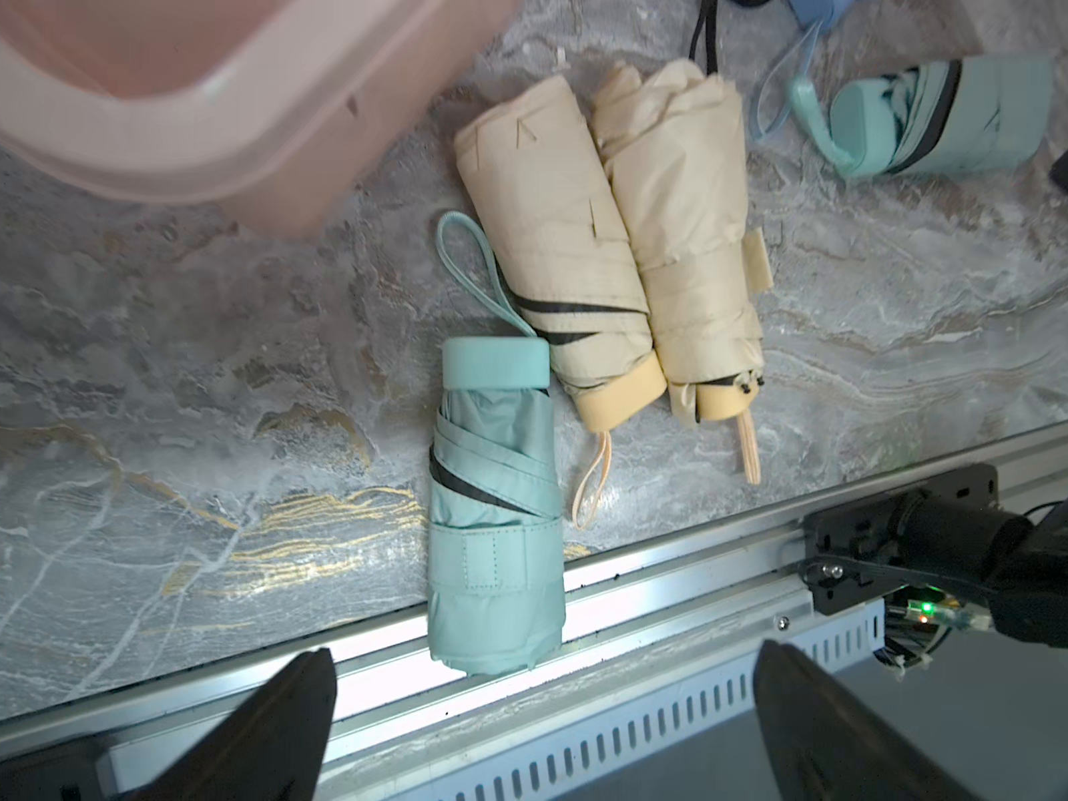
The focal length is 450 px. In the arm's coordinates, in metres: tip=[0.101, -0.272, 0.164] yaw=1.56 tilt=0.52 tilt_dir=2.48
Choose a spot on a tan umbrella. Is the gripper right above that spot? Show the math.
Tan umbrella: pixel (532, 173)
Spot straight below the gripper: (461, 508)
Gap right in the image ≈ 0.031 m
Gap up in the image ≈ 0.141 m
Image right, in the arm's axes = (cos(yaw), sin(yaw)) = (cos(1.56), sin(1.56)) = (0.011, 1.000)
Image up, in the arm's axes = (-sin(yaw), cos(yaw)) = (-1.000, 0.011)
Move = gap right × image right + gap up × image up = 0.031 × (0.011, 1.000) + 0.141 × (-1.000, 0.011) = (-0.141, 0.033) m
New position = tip + move = (0.101, -0.272) + (-0.141, 0.033) = (-0.040, -0.239) m
Distance to move = √((-0.141)² + 0.033²) = 0.145 m
Lined up (within 0.02 m)? 0.145 ≥ 0.02, so no
